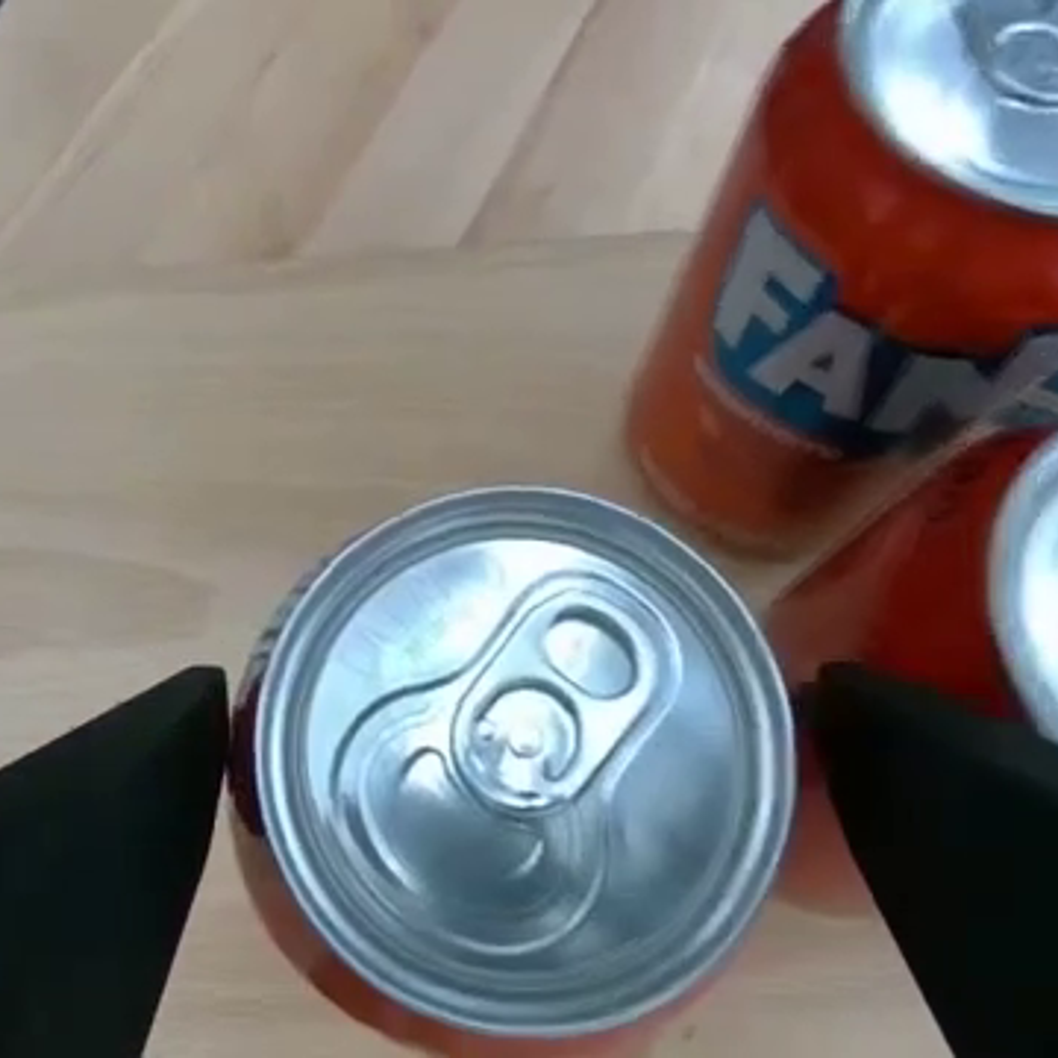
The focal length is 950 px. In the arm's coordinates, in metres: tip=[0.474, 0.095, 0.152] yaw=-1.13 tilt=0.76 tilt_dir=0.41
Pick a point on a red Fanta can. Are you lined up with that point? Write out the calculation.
Red Fanta can: pixel (518, 771)
Going straight down, the gripper lands at: (534, 698)
Offset right in the image ≈ -0.003 m
Offset up in the image ≈ -0.009 m
Image right, in the arm's axes = (cos(yaw), sin(yaw)) = (cos(-1.13), sin(-1.13)) = (0.427, -0.904)
Image up, in the arm's axes = (-sin(yaw), cos(yaw)) = (0.904, 0.427)
Move = offset right * image right + offset up * image up = -0.003 * (0.427, -0.904) + (-0.009) * (0.904, 0.427) = (-0.009, -0.001) m
Goal = tip + move = (0.474, 0.095) + (-0.009, -0.001) = (0.465, 0.094) m
Distance to move = sqrt((-0.009)^2 + (-0.001)^2) = 0.009 m
Lined up (within 0.02 m)? 0.009 < 0.02, so yes
